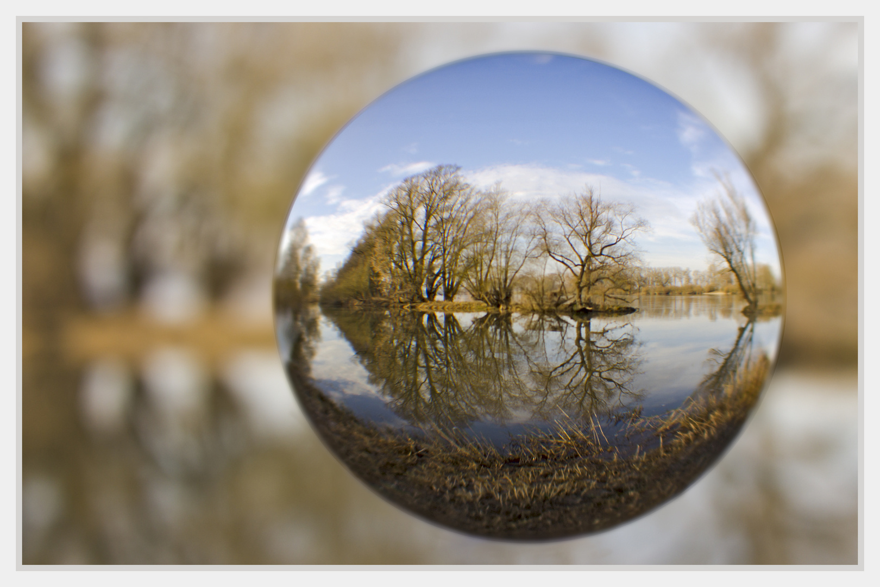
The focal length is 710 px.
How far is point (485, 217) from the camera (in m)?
0.108
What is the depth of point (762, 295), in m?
0.118
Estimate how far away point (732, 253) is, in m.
0.115
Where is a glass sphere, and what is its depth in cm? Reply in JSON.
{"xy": [528, 295], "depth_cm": 10.7}
